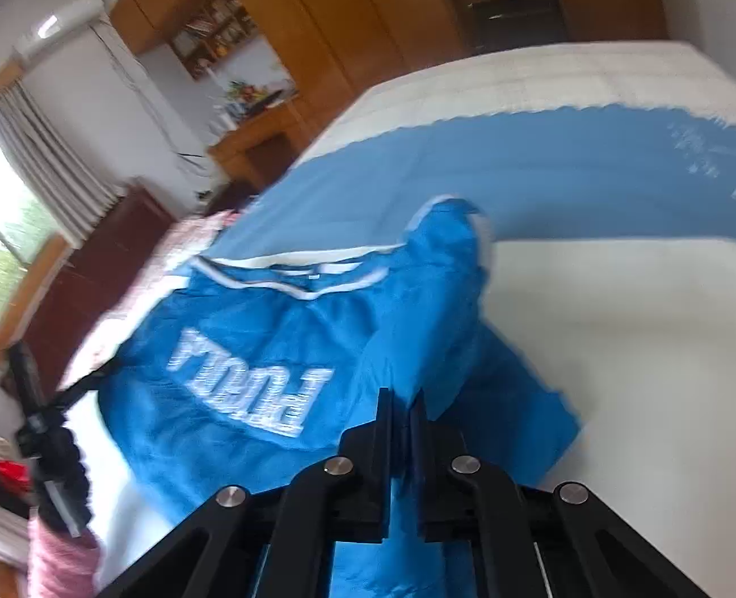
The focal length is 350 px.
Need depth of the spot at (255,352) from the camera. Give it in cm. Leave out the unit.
28.3
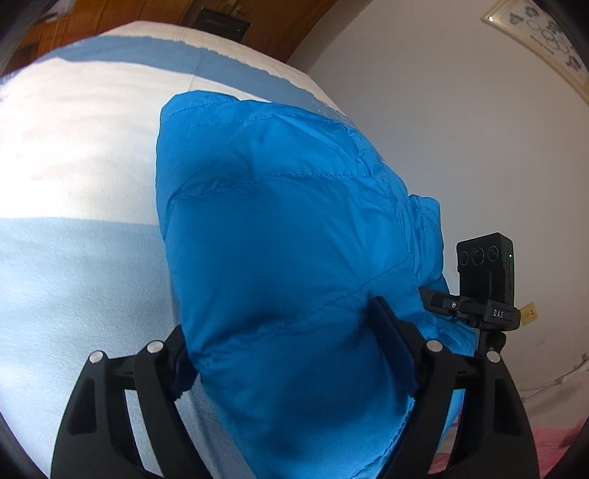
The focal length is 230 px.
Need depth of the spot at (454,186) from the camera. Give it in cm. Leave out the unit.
85.4
